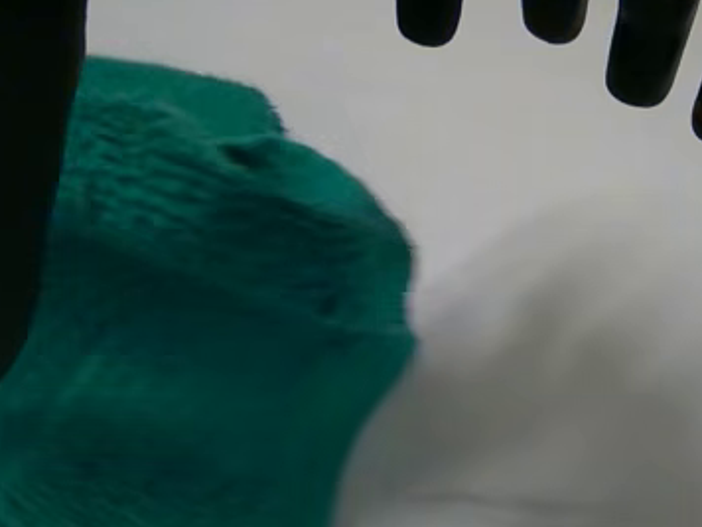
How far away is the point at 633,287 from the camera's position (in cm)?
26.0

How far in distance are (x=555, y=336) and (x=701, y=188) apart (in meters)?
0.12

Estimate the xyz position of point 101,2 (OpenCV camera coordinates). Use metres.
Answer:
(-0.127, -0.132, 0.414)

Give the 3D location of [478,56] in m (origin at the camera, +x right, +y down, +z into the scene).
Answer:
(0.064, -0.103, 0.392)

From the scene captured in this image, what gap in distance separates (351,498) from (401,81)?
0.741ft

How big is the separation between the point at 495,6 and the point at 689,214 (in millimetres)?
204

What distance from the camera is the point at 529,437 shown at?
208mm

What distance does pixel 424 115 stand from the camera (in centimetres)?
34.1

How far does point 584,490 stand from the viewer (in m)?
0.20

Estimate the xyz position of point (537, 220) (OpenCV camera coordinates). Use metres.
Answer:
(0.069, -0.016, 0.286)

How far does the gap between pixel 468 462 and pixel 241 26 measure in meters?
0.28

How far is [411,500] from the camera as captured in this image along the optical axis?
0.19 metres

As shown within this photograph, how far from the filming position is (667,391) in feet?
0.73

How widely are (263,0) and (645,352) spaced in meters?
0.29

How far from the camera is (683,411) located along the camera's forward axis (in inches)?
8.55

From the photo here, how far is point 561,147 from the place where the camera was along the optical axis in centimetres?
32.8

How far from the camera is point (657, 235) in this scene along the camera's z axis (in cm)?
28.3

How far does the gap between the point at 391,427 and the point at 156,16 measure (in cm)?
27.9
